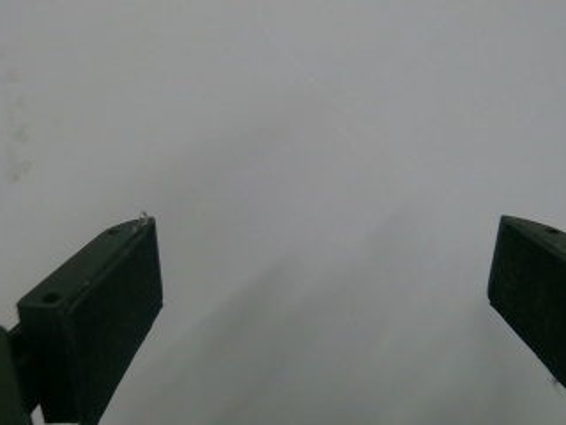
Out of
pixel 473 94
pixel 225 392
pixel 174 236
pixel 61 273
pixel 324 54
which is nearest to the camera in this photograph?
pixel 61 273

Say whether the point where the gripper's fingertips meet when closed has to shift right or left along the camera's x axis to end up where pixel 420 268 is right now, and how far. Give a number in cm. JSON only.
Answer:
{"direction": "right", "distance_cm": 3.9}

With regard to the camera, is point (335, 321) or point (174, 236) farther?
point (174, 236)

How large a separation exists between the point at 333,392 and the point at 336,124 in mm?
107

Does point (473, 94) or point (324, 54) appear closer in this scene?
point (473, 94)

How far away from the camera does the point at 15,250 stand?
15.3 centimetres

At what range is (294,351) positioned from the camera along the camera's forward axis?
0.13 metres

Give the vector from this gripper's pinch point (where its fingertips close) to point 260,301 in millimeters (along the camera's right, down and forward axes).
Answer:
(-17, 24, 21)

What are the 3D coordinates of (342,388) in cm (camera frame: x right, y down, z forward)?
(1.8, 5.5, 11.8)

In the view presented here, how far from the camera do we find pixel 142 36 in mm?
212

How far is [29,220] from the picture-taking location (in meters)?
0.16

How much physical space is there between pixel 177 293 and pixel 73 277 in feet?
0.24

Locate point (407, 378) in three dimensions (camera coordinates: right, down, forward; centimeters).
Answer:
(3.9, 5.1, 11.9)

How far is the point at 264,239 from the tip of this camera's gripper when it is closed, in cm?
3.6

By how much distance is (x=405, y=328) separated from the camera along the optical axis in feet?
0.41

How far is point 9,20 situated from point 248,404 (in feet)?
0.85

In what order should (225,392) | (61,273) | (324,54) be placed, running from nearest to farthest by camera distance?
(61,273) < (225,392) < (324,54)

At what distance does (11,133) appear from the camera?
0.18 meters

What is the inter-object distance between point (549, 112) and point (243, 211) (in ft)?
0.45

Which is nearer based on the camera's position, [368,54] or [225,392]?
[225,392]

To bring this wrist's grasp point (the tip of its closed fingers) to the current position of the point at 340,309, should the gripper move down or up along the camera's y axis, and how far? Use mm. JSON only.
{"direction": "down", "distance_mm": 25}

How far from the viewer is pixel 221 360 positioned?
0.415 feet

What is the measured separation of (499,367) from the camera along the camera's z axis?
0.386ft

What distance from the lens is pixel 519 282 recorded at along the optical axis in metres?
0.09

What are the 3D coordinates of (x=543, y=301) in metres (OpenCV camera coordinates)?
(0.053, 0.018, 0.078)

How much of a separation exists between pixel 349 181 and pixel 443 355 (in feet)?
0.23

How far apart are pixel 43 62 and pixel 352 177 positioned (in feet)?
0.60
